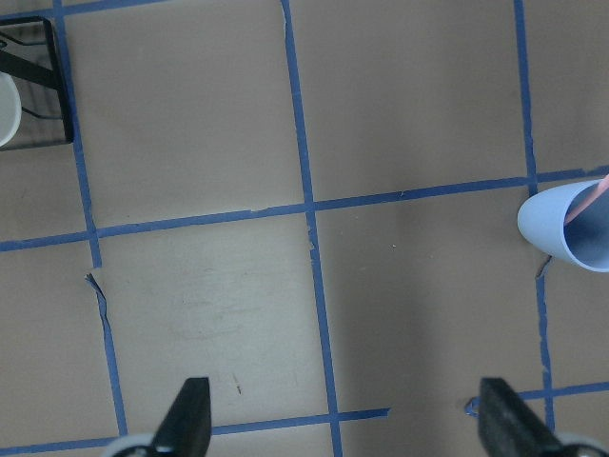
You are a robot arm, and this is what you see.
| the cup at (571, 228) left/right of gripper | right |
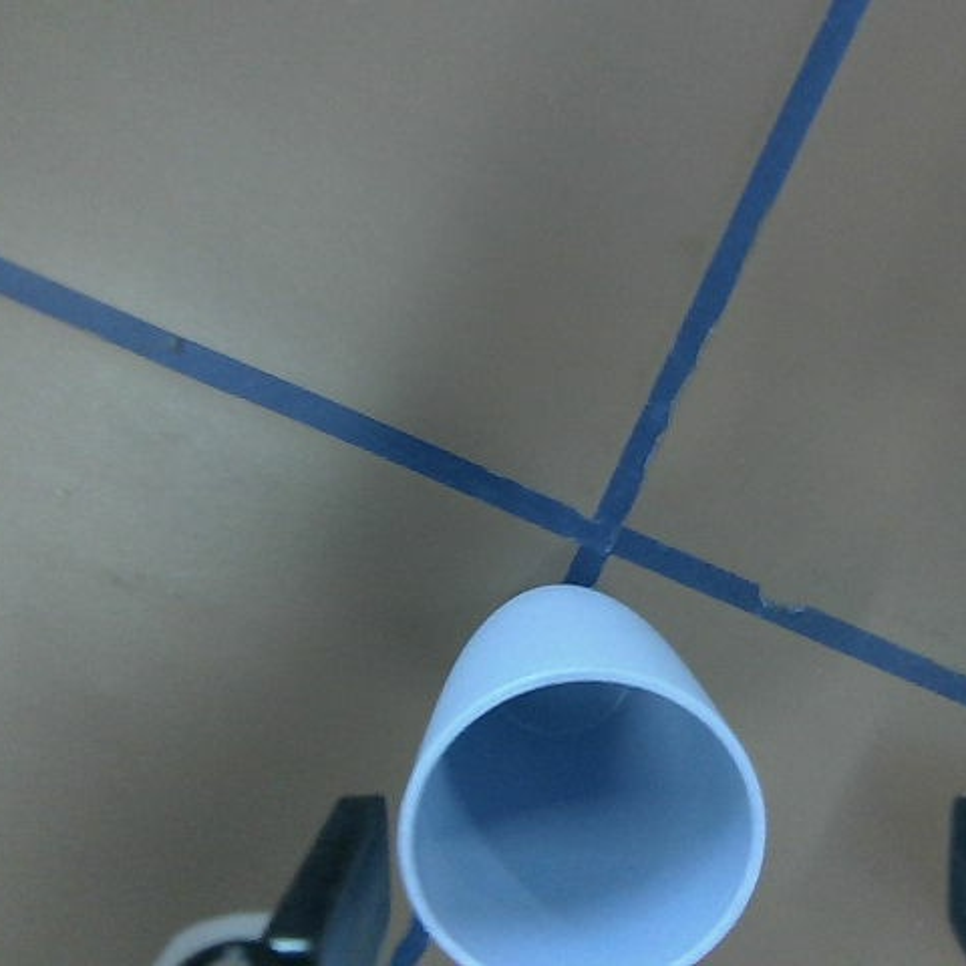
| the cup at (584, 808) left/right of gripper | left |
